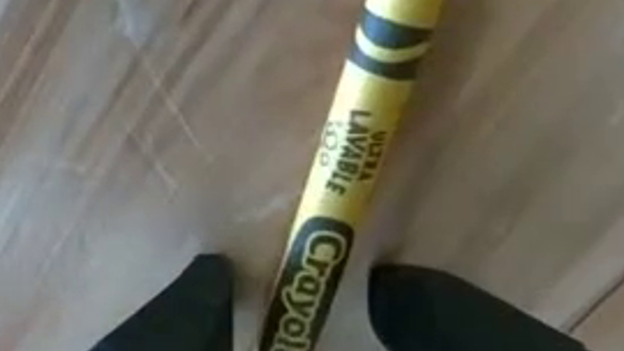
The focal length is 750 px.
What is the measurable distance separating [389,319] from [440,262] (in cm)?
1.0

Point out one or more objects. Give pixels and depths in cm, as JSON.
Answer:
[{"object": "yellow crayon", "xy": [343, 167], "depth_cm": 8.8}]

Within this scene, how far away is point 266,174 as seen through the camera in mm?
96

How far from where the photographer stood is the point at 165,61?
0.292 ft

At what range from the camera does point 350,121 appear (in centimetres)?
8.6

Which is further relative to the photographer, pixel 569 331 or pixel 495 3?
pixel 569 331

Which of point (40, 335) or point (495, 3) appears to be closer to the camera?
point (495, 3)

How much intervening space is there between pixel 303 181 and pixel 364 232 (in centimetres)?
1.1

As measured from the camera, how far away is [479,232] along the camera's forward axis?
0.324ft

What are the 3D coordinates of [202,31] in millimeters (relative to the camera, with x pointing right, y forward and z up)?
(-13, 87, 17)

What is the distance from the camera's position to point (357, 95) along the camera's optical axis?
8.5 cm

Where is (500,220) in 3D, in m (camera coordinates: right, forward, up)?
(0.024, 0.098, -0.006)

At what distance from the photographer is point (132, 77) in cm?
9.0

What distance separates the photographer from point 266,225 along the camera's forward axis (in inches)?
3.91

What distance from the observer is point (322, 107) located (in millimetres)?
91

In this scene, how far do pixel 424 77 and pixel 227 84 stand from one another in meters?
0.02

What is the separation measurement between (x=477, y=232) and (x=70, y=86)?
55mm
